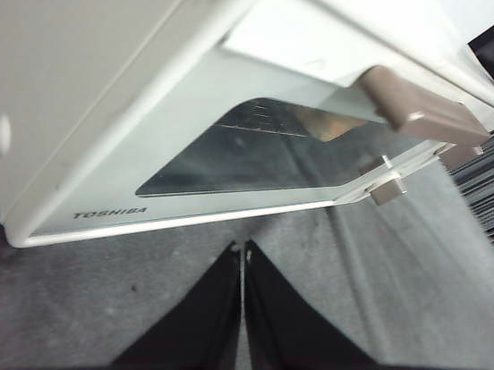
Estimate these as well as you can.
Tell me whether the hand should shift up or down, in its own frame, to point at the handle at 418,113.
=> Up.
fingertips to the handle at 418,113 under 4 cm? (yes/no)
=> No.
